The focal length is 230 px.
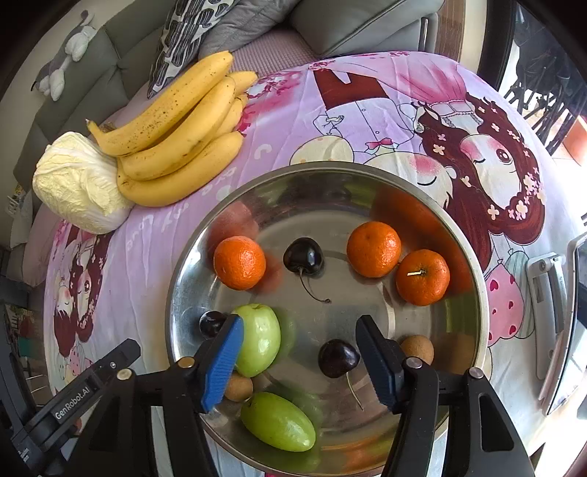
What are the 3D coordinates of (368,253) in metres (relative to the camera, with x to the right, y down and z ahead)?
(0.044, -0.003, 0.136)

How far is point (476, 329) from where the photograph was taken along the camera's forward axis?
0.10 metres

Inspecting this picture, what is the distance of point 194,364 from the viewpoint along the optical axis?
0.07 m

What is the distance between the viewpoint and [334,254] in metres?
0.17

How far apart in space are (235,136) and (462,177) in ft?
0.78

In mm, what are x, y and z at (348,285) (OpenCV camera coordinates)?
(38, 19, 163)

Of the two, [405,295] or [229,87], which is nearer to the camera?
[405,295]

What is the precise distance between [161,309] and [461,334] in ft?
0.87

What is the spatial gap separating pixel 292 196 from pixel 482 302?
160 mm

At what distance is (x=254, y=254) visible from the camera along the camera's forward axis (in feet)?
0.52

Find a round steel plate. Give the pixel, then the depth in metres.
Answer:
(367, 184), 0.152 metres

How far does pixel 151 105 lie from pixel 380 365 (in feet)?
0.93

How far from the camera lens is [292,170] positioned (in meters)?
0.16

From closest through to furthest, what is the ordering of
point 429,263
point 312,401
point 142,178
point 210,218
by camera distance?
point 429,263, point 312,401, point 210,218, point 142,178

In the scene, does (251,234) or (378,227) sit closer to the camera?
(378,227)

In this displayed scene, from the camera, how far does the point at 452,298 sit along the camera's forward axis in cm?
12.8

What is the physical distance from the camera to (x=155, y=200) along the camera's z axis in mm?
222

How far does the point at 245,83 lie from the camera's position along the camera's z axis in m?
0.21
